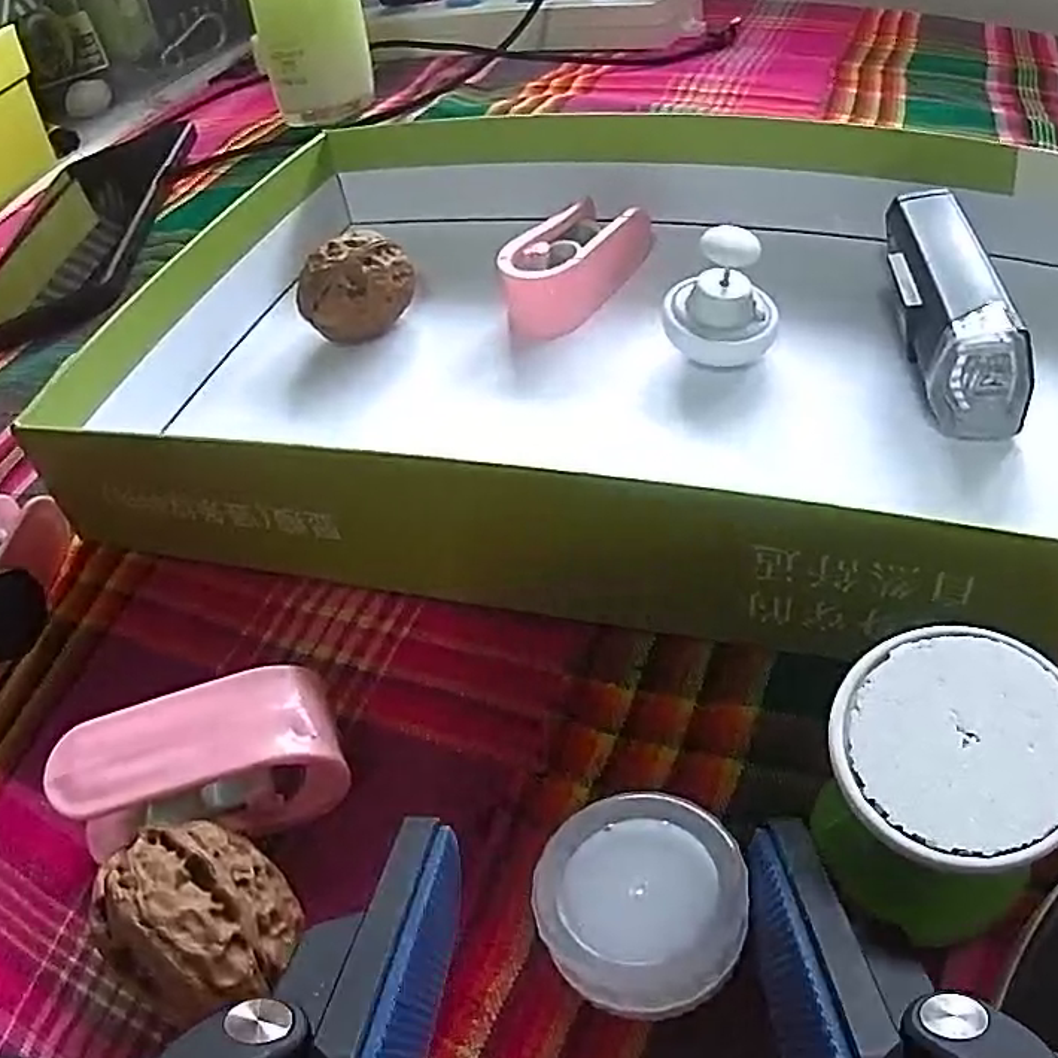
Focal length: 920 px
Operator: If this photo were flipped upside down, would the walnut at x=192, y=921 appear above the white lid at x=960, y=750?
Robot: yes
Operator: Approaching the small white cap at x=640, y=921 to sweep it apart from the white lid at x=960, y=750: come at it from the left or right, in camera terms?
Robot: right
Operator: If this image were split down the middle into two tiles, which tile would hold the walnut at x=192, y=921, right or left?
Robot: left
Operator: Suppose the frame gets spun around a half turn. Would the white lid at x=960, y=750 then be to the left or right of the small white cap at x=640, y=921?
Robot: left
